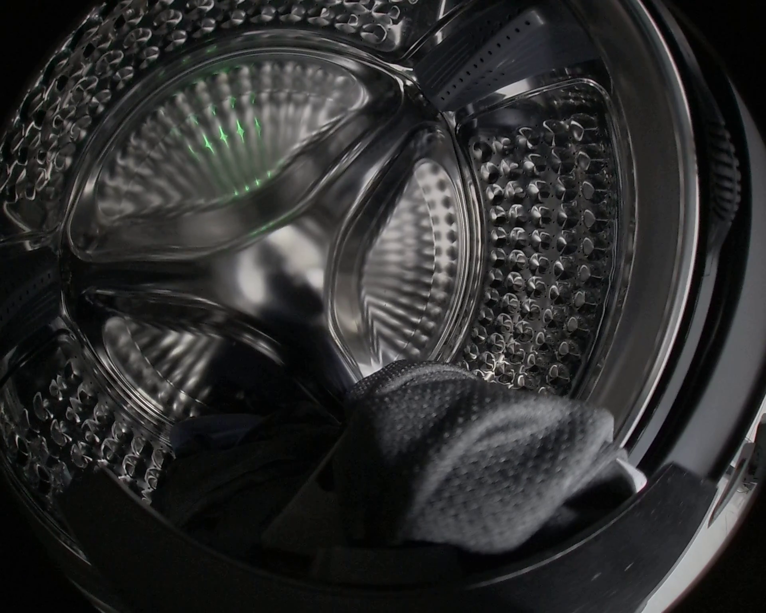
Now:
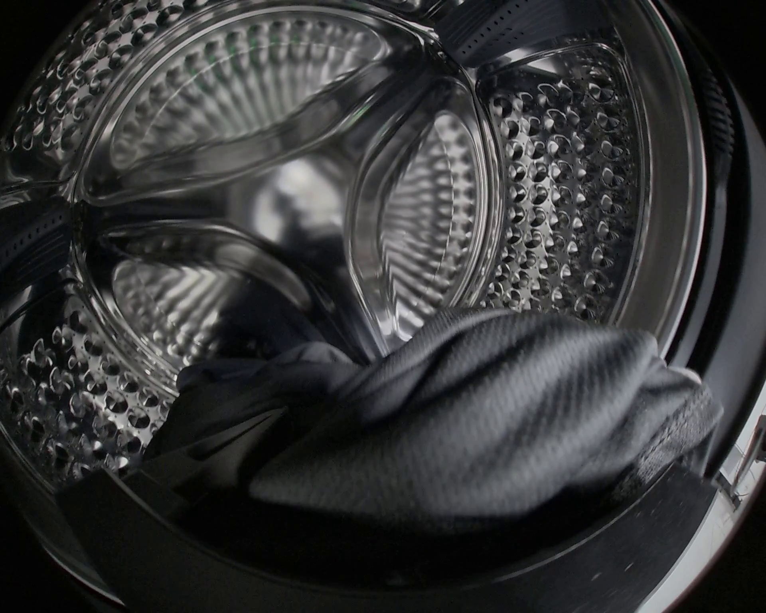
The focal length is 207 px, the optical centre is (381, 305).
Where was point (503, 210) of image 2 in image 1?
[485, 254]
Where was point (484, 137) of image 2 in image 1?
[464, 181]
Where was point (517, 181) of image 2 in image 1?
[498, 226]
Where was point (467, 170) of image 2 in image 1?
[448, 214]
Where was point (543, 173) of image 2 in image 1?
[524, 218]
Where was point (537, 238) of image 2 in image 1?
[518, 283]
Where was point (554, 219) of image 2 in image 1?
[535, 264]
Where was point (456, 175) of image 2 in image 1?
[437, 218]
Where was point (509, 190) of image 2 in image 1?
[490, 234]
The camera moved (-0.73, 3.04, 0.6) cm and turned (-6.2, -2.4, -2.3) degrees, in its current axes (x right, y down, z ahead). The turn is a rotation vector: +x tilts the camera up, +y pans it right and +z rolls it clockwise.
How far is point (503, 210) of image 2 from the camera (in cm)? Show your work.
Same point in image 1: (485, 254)
Lens distortion: too large to triangulate
Depth ≈ 23.8 cm
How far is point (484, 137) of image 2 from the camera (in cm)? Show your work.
Same point in image 1: (464, 181)
Lens distortion: too large to triangulate
Depth ≈ 19.7 cm
